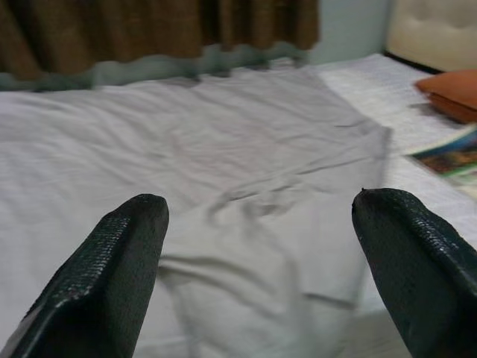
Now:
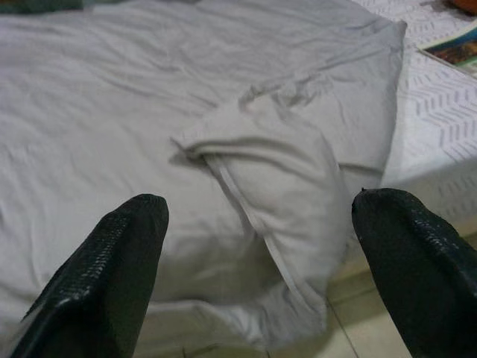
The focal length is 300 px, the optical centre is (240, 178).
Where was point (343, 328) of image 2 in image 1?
out of view
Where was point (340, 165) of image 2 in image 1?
[306, 295]
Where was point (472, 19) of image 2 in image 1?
[459, 126]
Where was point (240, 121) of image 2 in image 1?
[203, 237]
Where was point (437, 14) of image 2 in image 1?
[424, 118]
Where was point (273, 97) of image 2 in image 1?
[244, 208]
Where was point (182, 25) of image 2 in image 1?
[179, 110]
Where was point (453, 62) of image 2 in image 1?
[441, 171]
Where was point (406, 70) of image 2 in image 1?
[391, 176]
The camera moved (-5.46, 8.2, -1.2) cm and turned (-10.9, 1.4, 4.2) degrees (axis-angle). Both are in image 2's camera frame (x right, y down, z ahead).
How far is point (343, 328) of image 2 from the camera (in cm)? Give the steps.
Match in image 1: out of view, so can't triangulate
Estimated depth ≈ 71.0 cm
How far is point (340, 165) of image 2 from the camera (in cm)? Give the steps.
Match in image 1: (306, 295)
Lens distortion: small
Without the rotation = (306, 295) rotated by (10.9, -1.4, -4.2) degrees = (301, 228)
Shift in y = 228 − 165 = 63 px
Pixels from centre = 228 − 178 = 50 px
Depth = (focal length × move down − pixels from centre × move ahead) ÷ shift = (300 × 8.2 − 50 × (-1.2)) ÷ 63 = (2460 − (-60)) ÷ 63 = 2520 ÷ 63 = 40.0 cm
